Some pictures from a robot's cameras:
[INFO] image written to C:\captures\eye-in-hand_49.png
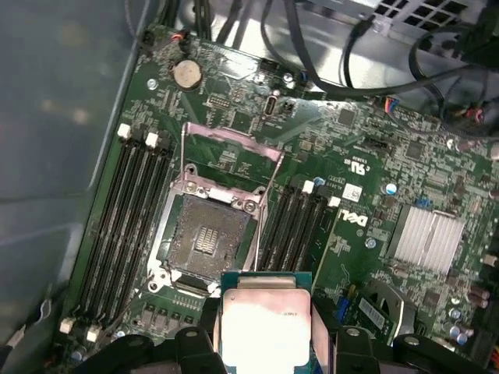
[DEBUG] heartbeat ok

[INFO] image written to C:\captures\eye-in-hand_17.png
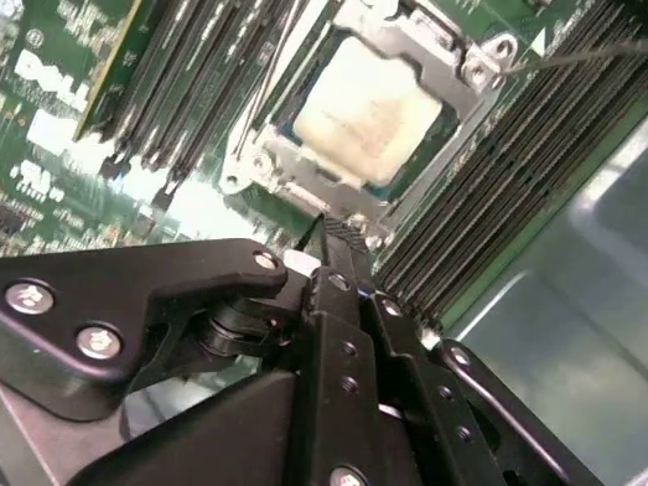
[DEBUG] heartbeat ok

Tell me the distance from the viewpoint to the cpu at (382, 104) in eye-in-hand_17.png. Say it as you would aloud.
Eighteen centimetres.
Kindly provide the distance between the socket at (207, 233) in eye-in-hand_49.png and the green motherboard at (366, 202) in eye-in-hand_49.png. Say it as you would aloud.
Thirteen centimetres.
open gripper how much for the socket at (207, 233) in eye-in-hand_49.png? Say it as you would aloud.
Five centimetres.
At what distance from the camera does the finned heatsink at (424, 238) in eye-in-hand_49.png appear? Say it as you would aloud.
Twenty-three centimetres.
